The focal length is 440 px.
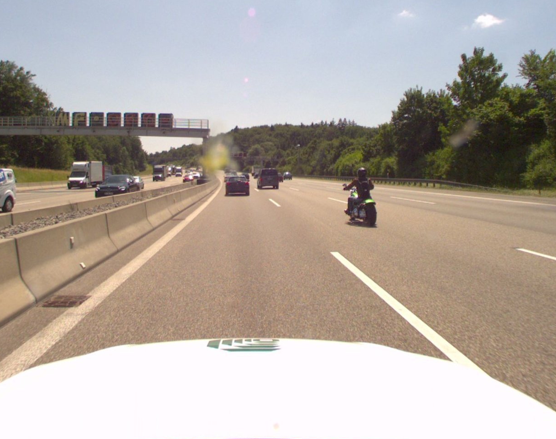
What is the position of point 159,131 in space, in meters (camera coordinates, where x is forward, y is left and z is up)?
(45.95, 12.93, 9.43)

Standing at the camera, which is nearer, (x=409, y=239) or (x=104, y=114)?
(x=409, y=239)

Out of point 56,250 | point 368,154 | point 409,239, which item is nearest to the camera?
point 56,250

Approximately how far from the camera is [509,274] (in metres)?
6.83

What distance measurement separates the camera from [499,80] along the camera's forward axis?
45.3 m

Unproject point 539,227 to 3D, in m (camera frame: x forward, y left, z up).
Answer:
(11.92, -6.51, -0.14)

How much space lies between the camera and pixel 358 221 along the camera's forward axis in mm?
13800

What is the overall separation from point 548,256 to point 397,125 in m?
57.0

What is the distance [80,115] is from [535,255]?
155 feet

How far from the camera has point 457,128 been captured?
46977 millimetres

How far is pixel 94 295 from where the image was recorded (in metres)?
5.59

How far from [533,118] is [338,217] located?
32.9 metres

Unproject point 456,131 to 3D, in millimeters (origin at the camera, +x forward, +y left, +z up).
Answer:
(48076, -18625, 9316)

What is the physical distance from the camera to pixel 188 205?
19895 millimetres

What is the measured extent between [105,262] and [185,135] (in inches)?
1596

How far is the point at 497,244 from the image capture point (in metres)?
9.50

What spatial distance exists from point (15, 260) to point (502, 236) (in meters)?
9.79

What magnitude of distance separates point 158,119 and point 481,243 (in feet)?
139

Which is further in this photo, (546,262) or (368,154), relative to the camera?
(368,154)

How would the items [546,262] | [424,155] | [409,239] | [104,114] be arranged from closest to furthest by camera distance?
1. [546,262]
2. [409,239]
3. [104,114]
4. [424,155]

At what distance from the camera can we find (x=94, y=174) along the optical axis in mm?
52998

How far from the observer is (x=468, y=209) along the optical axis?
17.8 meters

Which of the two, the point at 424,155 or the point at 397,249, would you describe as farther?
the point at 424,155
